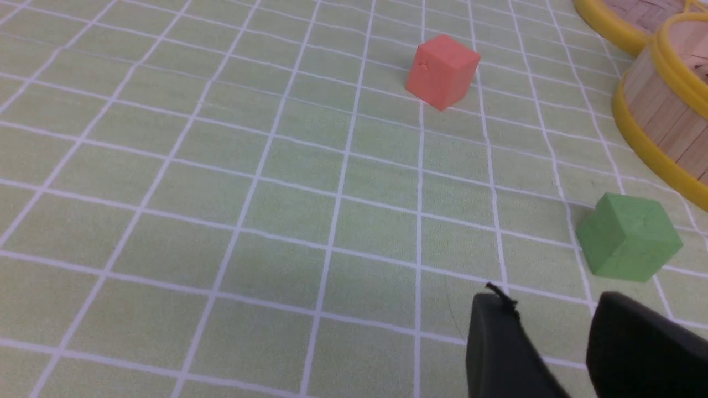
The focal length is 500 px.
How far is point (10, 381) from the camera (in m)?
0.191
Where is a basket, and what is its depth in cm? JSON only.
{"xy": [664, 126], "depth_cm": 37.3}
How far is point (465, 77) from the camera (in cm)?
37.0
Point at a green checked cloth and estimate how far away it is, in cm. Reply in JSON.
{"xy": [221, 221], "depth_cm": 26.4}
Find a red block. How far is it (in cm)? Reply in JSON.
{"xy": [443, 72], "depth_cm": 35.6}
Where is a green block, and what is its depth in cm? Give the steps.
Position in the image: (628, 238)
Endpoints: (592, 272), (660, 204)
Apparent size = √((660 − 592)² + (272 − 204)²) = 96 px
Real size ≈ 5.7 cm
Distance from the camera = focal length × real size ÷ apparent size = 500 × 5.7 ÷ 96 = 29.7 cm
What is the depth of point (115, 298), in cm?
22.3
